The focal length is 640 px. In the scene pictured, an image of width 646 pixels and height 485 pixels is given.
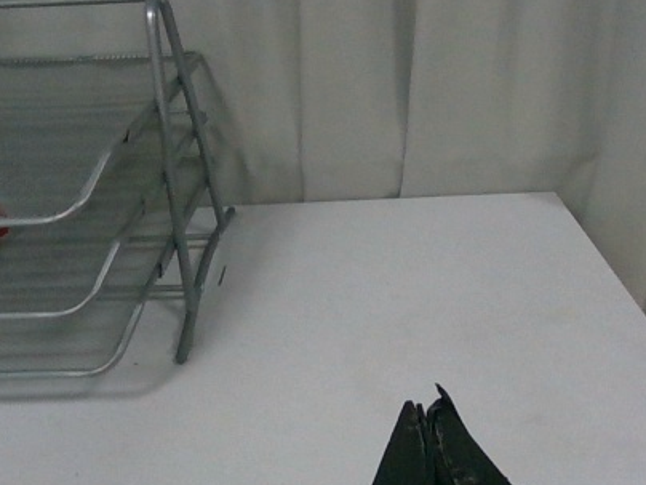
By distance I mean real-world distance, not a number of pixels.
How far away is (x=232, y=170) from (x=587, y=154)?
413mm

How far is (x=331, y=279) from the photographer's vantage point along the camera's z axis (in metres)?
0.62

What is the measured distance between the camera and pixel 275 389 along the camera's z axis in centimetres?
48.9

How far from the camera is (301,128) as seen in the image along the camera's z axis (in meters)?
0.72

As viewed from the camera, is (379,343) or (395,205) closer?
(379,343)

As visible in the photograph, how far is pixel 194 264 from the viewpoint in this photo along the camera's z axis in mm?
640

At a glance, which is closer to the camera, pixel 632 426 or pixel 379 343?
pixel 632 426

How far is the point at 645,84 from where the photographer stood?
64.0cm

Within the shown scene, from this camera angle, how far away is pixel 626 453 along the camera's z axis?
1.358 ft

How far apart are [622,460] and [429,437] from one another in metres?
0.39

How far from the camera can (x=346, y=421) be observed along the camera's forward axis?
0.46 meters

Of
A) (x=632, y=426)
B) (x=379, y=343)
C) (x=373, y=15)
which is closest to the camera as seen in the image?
(x=632, y=426)

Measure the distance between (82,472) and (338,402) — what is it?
183 millimetres

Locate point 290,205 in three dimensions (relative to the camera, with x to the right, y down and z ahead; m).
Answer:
(-0.038, -0.043, 0.755)

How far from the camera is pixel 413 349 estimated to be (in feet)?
1.72

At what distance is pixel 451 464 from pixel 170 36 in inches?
21.22

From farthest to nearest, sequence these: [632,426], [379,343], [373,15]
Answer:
[373,15] > [379,343] > [632,426]

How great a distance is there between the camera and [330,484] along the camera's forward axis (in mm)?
407

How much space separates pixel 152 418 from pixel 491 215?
431 millimetres

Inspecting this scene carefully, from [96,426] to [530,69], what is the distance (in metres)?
0.55

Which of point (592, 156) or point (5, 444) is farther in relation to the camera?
point (592, 156)

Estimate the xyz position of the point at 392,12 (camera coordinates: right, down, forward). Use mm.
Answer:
(72, -235, 658)

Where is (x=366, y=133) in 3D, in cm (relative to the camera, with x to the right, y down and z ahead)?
(5.0, -12.2, 72.5)
